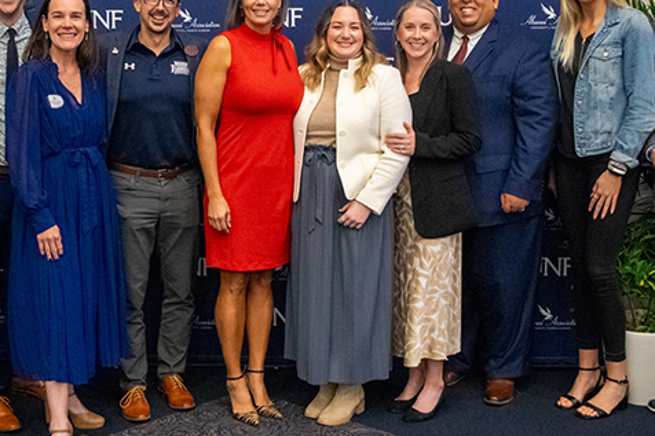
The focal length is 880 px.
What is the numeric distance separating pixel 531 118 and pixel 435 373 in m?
1.07

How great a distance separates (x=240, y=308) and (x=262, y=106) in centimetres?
82

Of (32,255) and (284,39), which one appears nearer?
(32,255)

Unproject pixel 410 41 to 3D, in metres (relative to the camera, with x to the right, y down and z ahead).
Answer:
(0.32, -0.68, 3.42)

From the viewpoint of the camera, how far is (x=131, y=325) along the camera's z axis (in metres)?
3.55

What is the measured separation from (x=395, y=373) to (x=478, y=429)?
686 millimetres

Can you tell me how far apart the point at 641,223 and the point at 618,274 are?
0.23m

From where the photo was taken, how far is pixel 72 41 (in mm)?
2902

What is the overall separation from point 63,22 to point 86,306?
3.14ft

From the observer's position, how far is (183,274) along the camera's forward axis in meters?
3.62

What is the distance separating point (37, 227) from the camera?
2828 millimetres

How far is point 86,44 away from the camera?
9.87 feet

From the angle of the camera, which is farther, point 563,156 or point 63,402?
point 563,156

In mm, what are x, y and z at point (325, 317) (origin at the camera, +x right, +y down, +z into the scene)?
(-11, 373, 3366)

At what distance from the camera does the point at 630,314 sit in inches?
150

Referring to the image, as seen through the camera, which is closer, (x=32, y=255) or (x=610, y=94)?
(x=32, y=255)

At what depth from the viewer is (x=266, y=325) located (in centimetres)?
352

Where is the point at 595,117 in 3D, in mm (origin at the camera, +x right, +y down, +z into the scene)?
(1005, -382, 3436)

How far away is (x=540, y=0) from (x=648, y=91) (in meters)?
0.91

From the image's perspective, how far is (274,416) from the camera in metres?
3.49

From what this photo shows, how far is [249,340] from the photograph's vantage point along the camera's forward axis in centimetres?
356
